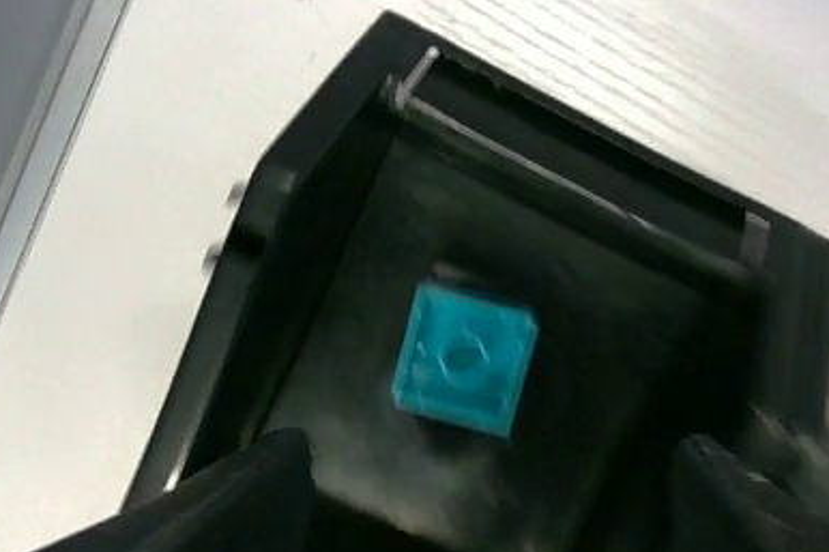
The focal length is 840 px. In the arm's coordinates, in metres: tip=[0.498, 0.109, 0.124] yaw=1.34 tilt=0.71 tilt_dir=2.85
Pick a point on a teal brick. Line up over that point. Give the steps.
Teal brick: pixel (464, 361)
Where the gripper would land: (481, 368)
Error right in the image ≈ -0.005 m
Error up in the image ≈ 0.002 m
Image right, in the arm's axes = (cos(yaw), sin(yaw)) = (cos(1.34), sin(1.34)) = (0.229, 0.973)
Image up, in the arm's axes = (-sin(yaw), cos(yaw)) = (-0.973, 0.229)
Move = error right × image right + error up × image up = -0.005 × (0.229, 0.973) + 0.002 × (-0.973, 0.229) = (-0.003, -0.004) m
New position = tip + move = (0.498, 0.109) + (-0.003, -0.004) = (0.495, 0.105) m
Length of the move = √((-0.003)² + (-0.004)²) = 0.005 m
Lined up to begin with (within 0.02 m)? 0.005 < 0.02, so yes
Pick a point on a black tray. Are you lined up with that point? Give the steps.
Black tray: pixel (299, 192)
Where the gripper would land: (481, 368)
Error right in the image ≈ -0.036 m
Error up in the image ≈ 0.046 m
Image right, in the arm's axes = (cos(yaw), sin(yaw)) = (cos(1.34), sin(1.34)) = (0.229, 0.973)
Image up, in the arm's axes = (-sin(yaw), cos(yaw)) = (-0.973, 0.229)
Move = error right × image right + error up × image up = -0.036 × (0.229, 0.973) + 0.046 × (-0.973, 0.229) = (-0.053, -0.024) m
New position = tip + move = (0.498, 0.109) + (-0.053, -0.024) = (0.445, 0.085) m
Length of the move = √((-0.053)² + (-0.024)²) = 0.058 m
Lined up (within 0.02 m)? 0.058 ≥ 0.02, so no
